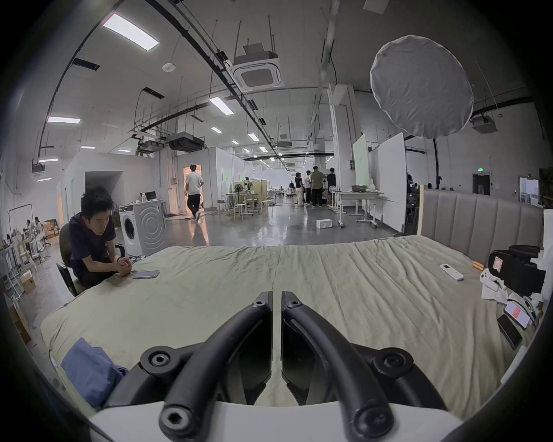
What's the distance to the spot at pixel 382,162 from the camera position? 2.94 m from the camera.
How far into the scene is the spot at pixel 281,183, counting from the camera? About 7.38 m from the camera.
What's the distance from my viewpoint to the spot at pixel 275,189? It's 7.46 m away.
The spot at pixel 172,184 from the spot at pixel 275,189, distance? About 4.86 m.
